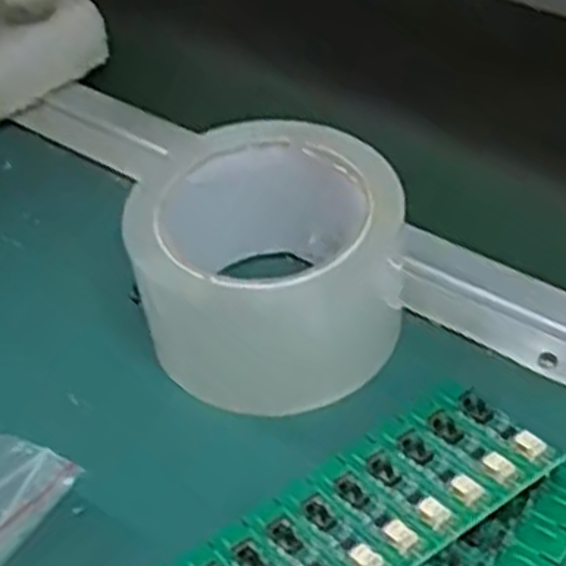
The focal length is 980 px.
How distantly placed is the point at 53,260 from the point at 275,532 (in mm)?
250

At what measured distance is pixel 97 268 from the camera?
1.765 ft

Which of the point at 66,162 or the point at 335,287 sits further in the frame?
the point at 66,162

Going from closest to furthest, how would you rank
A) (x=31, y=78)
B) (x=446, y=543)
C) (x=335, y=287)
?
(x=446, y=543), (x=335, y=287), (x=31, y=78)

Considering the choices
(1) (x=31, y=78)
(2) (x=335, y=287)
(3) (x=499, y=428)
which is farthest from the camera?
(1) (x=31, y=78)

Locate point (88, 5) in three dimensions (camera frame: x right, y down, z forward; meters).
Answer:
(-0.104, -0.149, 0.549)

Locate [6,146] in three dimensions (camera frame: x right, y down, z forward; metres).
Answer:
(-0.145, -0.071, 0.529)

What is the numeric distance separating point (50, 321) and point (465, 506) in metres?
0.28

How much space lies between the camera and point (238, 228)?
15.47 inches

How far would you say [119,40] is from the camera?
0.56 metres

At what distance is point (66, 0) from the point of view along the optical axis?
21.56 inches

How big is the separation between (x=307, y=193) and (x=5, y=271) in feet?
0.60

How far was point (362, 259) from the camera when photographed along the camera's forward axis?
36.5 centimetres

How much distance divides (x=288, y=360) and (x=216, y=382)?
0.03 metres

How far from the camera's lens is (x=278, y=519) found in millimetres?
329

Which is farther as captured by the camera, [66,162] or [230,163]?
[66,162]

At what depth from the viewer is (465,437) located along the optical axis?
342 millimetres

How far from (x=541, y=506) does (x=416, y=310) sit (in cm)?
10.8

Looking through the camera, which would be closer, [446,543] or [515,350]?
[446,543]

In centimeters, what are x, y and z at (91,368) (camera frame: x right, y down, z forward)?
(-10.3, 4.6, 53.2)

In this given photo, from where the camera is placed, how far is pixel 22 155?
530mm

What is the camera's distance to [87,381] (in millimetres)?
532

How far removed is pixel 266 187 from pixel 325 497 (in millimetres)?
134
